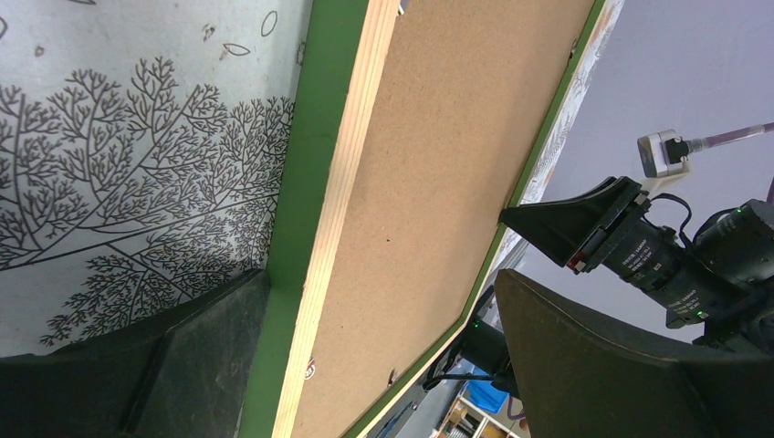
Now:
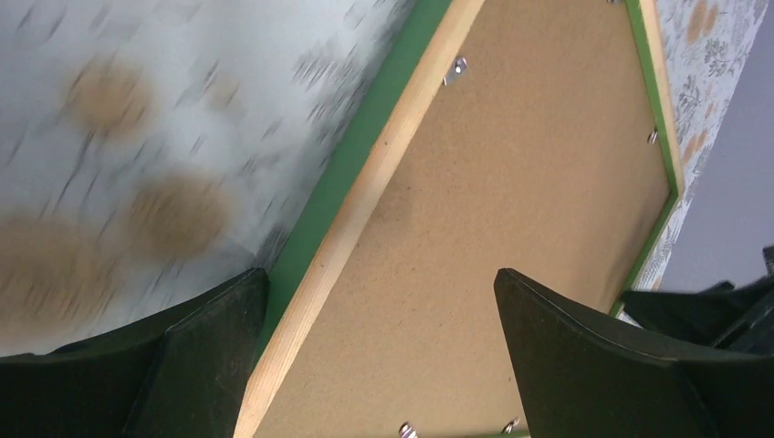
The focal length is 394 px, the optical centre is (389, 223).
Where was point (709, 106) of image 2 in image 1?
out of view
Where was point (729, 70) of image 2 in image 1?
out of view
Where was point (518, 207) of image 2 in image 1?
[443, 79]
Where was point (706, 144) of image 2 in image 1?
[610, 24]
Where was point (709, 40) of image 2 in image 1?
out of view
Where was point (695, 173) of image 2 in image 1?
[597, 56]
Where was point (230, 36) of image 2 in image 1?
out of view
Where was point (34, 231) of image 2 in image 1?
out of view
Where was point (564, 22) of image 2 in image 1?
out of view
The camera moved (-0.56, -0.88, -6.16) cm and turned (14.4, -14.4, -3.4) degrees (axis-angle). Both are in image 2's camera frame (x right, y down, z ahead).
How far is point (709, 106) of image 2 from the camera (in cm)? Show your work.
Same point in image 1: out of view, so can't triangulate
Estimated depth ≈ 47.6 cm
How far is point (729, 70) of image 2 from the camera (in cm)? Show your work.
Same point in image 1: out of view, so can't triangulate
Estimated depth ≈ 47.7 cm
